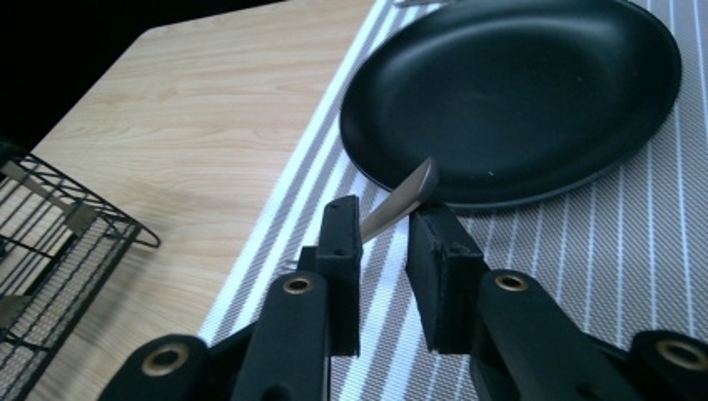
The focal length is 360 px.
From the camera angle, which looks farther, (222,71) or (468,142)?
(222,71)

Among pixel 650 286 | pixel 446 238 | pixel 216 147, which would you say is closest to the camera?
pixel 446 238

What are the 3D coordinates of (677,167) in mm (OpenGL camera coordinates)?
(176, 18, -196)

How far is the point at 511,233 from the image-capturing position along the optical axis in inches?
8.28

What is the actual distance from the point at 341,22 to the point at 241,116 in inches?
6.32

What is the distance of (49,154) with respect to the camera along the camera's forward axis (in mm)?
515

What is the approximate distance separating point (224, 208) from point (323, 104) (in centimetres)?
13.2

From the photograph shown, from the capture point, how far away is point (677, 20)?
24.8cm

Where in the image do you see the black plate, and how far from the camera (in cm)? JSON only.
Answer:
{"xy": [516, 92], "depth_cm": 25.5}

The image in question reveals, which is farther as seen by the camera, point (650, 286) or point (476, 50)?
point (476, 50)

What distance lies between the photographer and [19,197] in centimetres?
47.1

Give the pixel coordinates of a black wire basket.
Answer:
(57, 251)

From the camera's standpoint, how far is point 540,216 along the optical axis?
209 millimetres

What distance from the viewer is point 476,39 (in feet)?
0.966

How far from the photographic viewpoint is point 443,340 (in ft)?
0.259

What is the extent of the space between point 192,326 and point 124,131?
33.2 cm

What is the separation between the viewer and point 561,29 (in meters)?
0.264

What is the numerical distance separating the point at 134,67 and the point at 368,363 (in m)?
0.608

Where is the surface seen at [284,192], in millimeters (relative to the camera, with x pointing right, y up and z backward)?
(-56, 6, -297)
